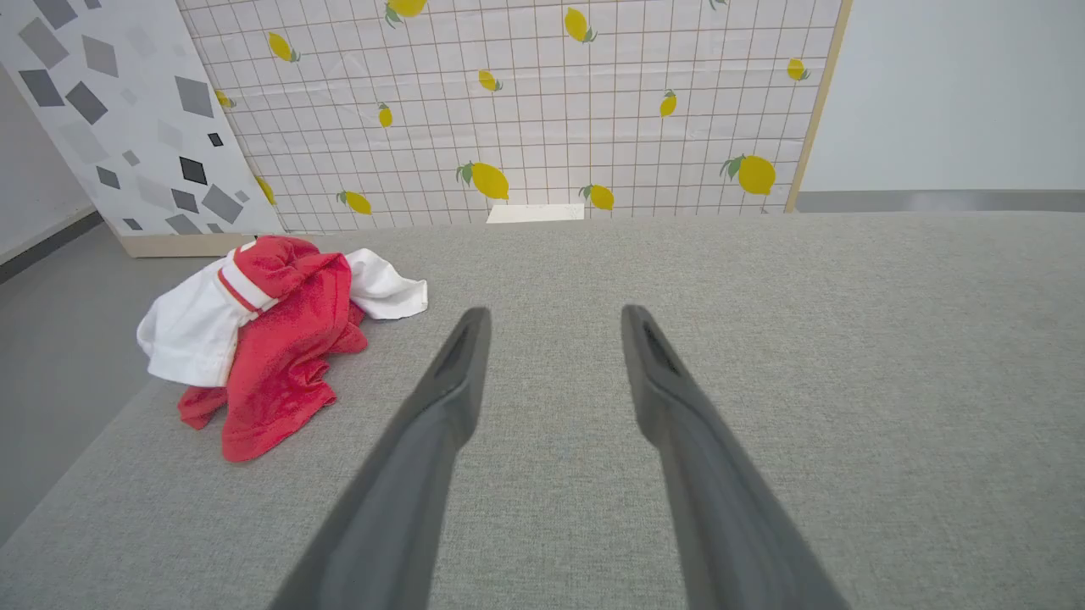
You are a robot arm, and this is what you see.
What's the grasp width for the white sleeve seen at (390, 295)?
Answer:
4.1 cm.
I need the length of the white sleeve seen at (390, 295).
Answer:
5.8 cm.
